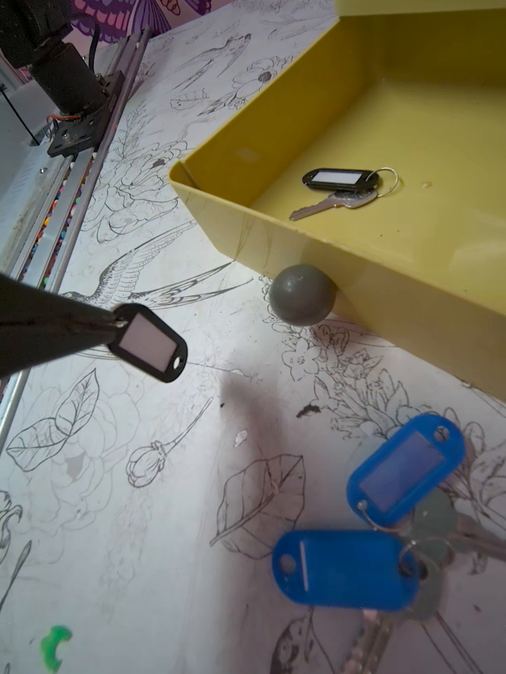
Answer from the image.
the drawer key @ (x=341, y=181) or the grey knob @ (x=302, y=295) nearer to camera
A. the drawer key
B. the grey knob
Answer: B. the grey knob
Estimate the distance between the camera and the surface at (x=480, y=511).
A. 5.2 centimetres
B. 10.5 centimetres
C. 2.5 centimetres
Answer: B. 10.5 centimetres
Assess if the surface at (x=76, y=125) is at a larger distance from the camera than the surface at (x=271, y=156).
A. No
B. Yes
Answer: B. Yes
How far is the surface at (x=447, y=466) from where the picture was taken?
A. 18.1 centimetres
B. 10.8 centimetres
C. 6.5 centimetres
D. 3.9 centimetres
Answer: B. 10.8 centimetres
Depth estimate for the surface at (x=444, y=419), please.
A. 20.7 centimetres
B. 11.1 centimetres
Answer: B. 11.1 centimetres
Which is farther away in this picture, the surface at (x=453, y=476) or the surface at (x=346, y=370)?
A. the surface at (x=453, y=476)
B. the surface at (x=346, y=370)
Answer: B. the surface at (x=346, y=370)
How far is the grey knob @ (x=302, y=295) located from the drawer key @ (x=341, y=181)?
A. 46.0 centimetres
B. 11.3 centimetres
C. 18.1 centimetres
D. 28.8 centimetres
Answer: B. 11.3 centimetres
